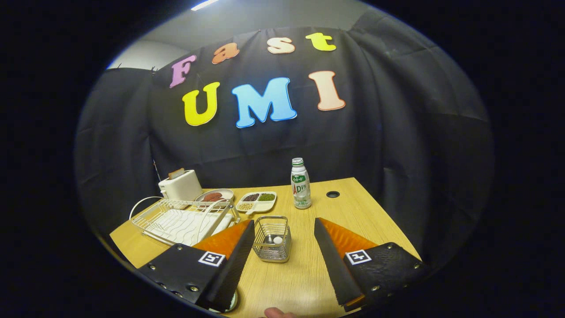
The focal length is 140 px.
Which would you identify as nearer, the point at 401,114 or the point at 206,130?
the point at 401,114

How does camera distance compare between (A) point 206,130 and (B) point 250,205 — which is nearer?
(B) point 250,205

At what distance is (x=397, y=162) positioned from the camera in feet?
1.920

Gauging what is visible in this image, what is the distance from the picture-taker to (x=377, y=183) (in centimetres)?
71.8

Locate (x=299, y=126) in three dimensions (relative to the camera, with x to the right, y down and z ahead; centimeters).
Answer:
(6.9, -22.8, 72.5)

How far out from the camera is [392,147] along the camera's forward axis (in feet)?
1.992

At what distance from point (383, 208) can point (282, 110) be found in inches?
33.60

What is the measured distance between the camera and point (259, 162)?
0.784 m

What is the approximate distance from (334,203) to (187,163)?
0.906 m

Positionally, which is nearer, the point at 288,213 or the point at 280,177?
the point at 288,213

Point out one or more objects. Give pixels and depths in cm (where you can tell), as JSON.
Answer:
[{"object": "wooden table", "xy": [353, 207], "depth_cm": 41.6}, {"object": "plastic bottle", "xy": [300, 185], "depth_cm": 44.4}, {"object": "small wire basket", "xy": [272, 247]}, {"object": "white wire dish rack", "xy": [178, 220]}, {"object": "white toaster", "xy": [180, 185], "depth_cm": 52.2}]

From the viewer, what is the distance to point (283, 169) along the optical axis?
0.787m

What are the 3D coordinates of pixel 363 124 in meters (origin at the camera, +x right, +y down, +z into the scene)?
(0.420, -0.250, 0.680)

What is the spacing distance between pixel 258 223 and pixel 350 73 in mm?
921

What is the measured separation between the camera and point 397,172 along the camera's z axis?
1.933ft

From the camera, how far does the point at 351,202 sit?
1.462 feet

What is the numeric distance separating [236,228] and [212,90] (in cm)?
90.6

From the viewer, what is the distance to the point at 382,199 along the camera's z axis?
0.687m
